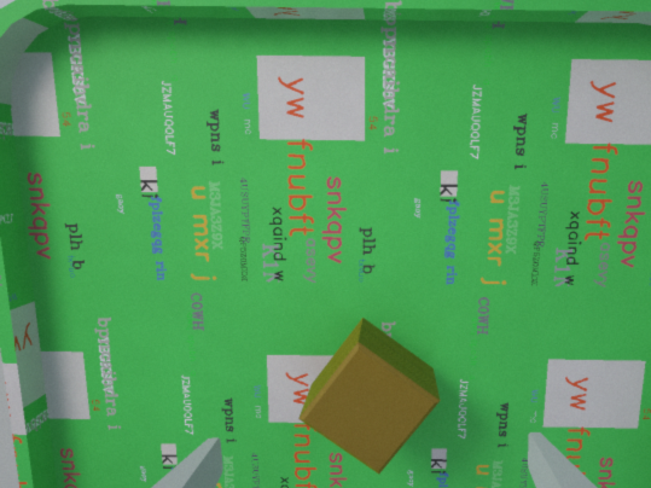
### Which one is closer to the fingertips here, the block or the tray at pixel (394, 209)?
the block

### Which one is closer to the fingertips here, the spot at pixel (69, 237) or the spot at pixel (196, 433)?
the spot at pixel (196, 433)

